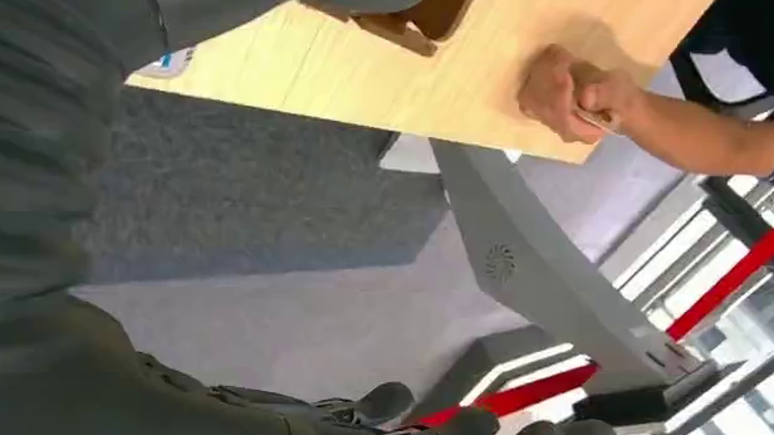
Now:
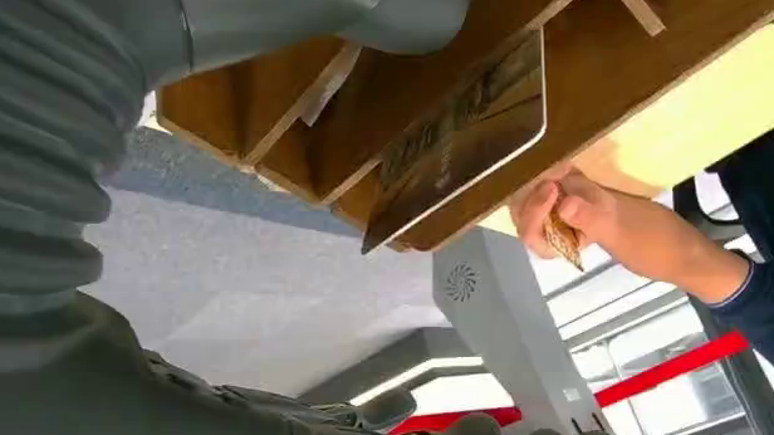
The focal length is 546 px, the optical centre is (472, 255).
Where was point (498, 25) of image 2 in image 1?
out of view
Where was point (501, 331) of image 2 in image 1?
[554, 294]
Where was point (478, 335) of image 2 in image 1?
[532, 305]
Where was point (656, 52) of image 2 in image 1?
out of view
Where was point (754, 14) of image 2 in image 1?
out of view
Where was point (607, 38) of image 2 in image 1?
out of view
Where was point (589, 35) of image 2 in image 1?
out of view
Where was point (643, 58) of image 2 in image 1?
out of view
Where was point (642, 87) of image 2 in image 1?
out of view
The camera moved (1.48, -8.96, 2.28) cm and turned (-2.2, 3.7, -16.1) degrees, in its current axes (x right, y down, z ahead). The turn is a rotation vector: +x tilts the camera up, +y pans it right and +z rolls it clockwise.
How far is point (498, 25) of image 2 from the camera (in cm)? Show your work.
Match in image 1: out of view, so can't triangulate
Depth ~ 12.5 cm
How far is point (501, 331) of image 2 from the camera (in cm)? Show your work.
Match in image 1: (554, 294)
Lens distortion: small
With the camera's turn undone = (554, 294) rotated by (2.2, -3.7, 16.1) degrees = (508, 289)
Disparity in y = 289 - 331 = -42 px
Pixels from centre = 289 - 255 = 34 px
Depth = (focal length * move down - pixels from centre * move ahead) / disparity = (546 * (-8.96) - 34 * 2.28) / (-42) = (-4892.16 - 77.52) / (-42) = -4969.68 / (-42) = 118.3 cm
